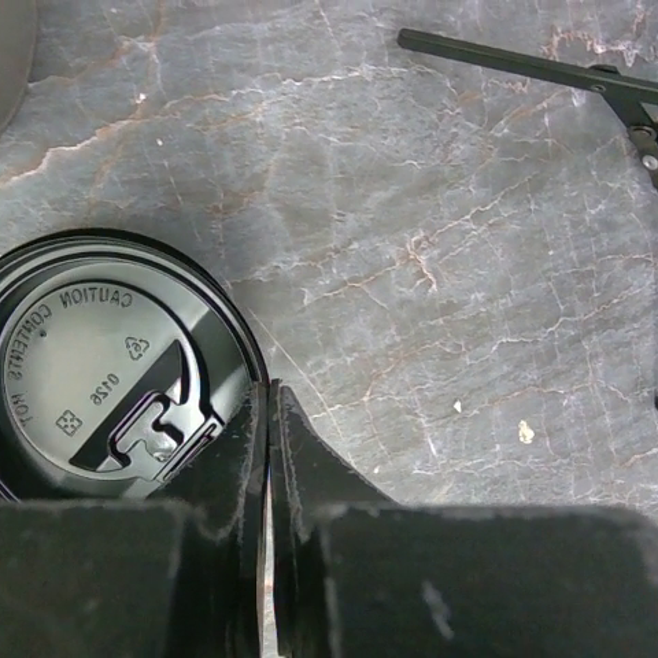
Distance from the jaw tips to the lid seen at (95, 359) along the approach axis (cm)? Number only.
=> 2
To get my fingers lined up with the lid seen at (95, 359), which way and how far do I move sideways (cm)? Number only. Positive means right.
=> -5
